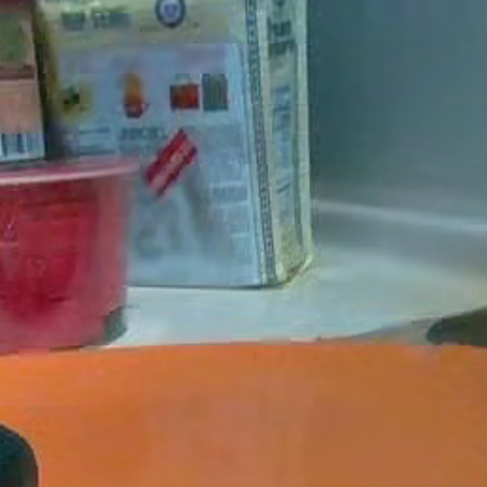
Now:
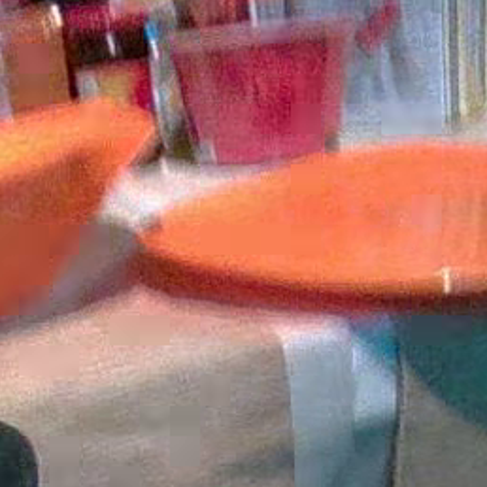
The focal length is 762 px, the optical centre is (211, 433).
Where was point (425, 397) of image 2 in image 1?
out of view
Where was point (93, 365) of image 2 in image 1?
out of view
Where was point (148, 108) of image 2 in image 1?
out of view
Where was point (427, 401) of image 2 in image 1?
out of view
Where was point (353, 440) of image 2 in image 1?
out of view
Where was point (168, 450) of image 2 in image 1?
out of view
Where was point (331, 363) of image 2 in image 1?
out of view
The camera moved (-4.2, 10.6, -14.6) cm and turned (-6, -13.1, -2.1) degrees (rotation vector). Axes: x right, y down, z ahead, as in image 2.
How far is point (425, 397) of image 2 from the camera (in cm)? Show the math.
Match in image 1: out of view, so can't triangulate
Depth ≈ 27.1 cm
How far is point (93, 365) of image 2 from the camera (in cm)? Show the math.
Match in image 1: out of view, so can't triangulate
Depth ≈ 24.6 cm
